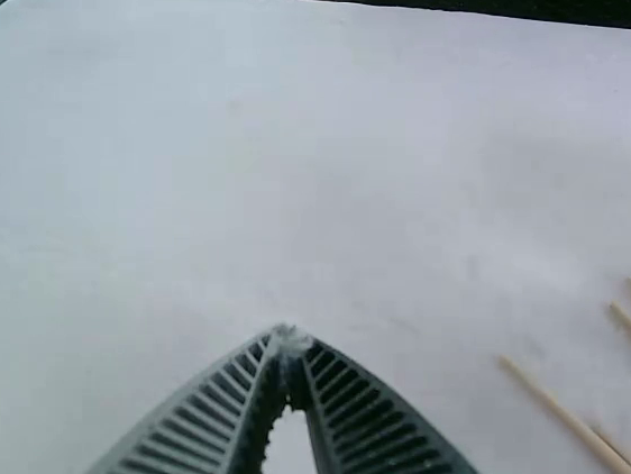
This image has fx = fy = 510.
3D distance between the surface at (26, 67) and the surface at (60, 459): 11.1 in
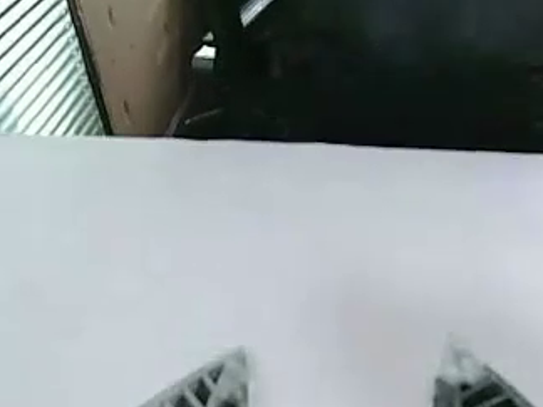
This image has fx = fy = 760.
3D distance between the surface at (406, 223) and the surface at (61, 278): 7.1 in
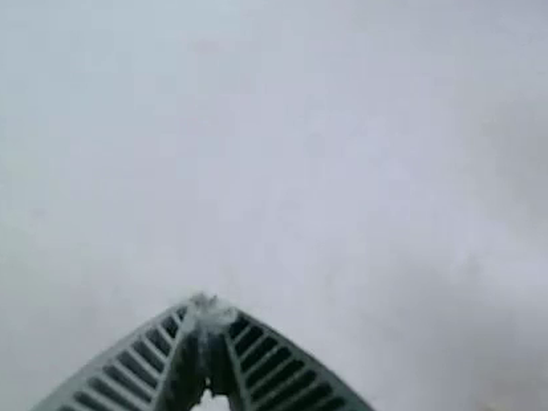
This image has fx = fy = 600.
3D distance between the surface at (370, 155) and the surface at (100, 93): 5.4 in
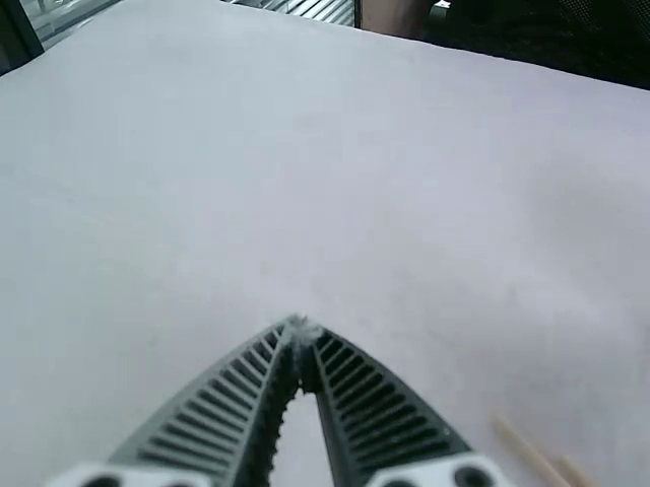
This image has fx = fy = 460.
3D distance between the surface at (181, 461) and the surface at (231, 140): 10.0 in
